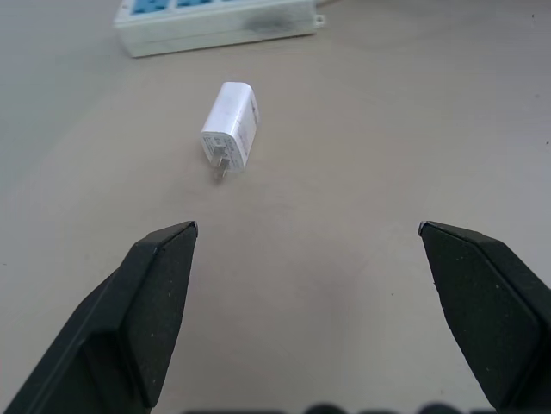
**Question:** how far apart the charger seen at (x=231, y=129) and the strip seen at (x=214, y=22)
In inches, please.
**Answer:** About 5.3 in, straight-line.

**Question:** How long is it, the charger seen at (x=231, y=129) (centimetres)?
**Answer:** around 6.0 cm

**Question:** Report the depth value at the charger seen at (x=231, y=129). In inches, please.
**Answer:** Approximately 7.2 in.

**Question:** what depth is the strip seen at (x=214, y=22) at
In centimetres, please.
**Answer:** I'd estimate 26.6 cm.

